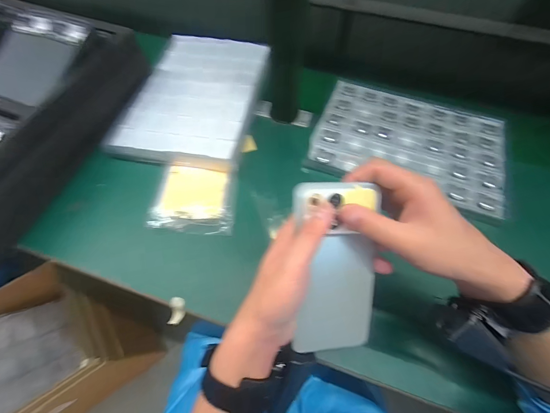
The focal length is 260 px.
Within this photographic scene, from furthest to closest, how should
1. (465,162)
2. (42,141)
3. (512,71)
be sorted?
(512,71), (465,162), (42,141)

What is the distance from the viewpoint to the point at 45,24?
0.407 metres

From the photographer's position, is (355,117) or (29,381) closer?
(355,117)

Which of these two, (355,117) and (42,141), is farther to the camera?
(355,117)

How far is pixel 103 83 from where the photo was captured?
411 mm

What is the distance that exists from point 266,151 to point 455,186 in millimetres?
311

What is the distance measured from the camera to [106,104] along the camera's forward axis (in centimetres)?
42.6

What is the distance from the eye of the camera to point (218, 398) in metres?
0.209

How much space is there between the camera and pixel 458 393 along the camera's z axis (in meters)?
0.293

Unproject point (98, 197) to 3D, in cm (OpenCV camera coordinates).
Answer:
(-31.7, -1.6, 46.5)

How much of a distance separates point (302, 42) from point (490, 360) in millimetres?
410

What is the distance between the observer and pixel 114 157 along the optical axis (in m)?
0.430

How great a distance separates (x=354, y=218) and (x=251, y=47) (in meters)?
0.477

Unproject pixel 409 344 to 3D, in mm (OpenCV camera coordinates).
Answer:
(163, 167, 313)

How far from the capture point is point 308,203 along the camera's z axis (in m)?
0.213

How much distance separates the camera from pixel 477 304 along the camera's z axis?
22.2cm

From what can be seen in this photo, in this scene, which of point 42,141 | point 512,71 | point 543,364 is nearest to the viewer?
point 543,364

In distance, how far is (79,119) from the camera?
15.67 inches

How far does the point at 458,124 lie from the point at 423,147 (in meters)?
0.109

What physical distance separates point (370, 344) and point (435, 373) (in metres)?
0.077

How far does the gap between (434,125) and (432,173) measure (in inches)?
4.75

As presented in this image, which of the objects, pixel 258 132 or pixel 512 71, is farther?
pixel 512 71

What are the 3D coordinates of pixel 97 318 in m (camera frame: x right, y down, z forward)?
(-0.461, 0.291, 0.671)
